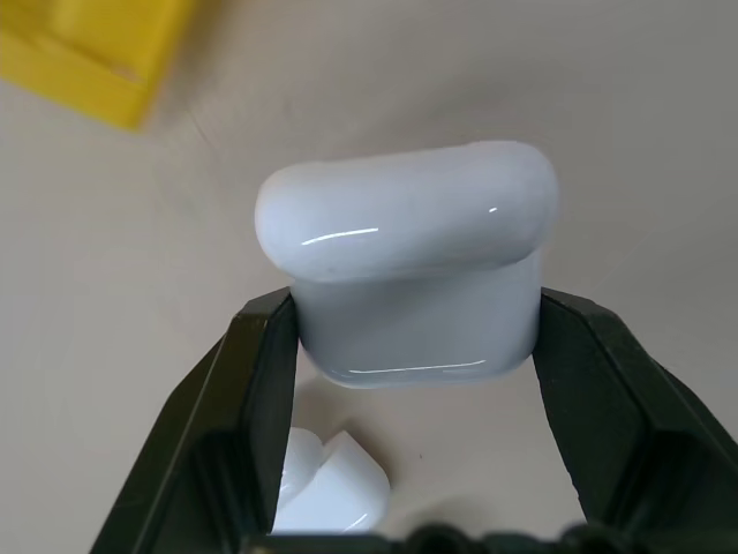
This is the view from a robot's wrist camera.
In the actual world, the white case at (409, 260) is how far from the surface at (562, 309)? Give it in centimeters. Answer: 3.2 centimeters
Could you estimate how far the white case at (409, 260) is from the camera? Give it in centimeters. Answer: 7.4 centimeters
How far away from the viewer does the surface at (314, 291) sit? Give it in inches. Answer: 3.4 inches
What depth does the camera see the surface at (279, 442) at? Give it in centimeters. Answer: 7.8 centimeters
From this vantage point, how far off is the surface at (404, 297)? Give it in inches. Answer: 3.3 inches
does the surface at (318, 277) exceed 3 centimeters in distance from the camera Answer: yes
